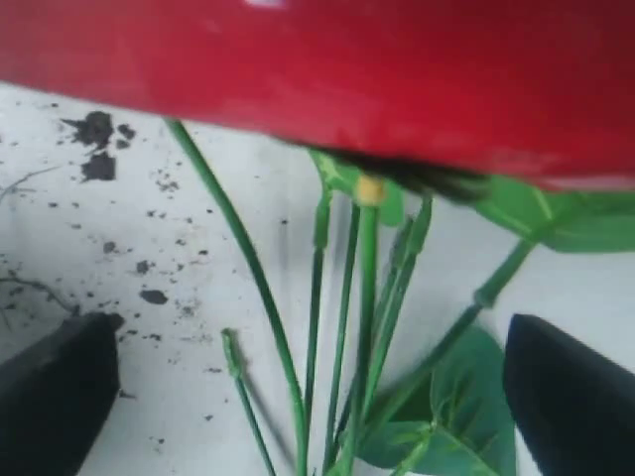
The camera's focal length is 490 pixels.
up-down alignment to the red bloom near 347,69, tool frame: 6.9 centimeters up.
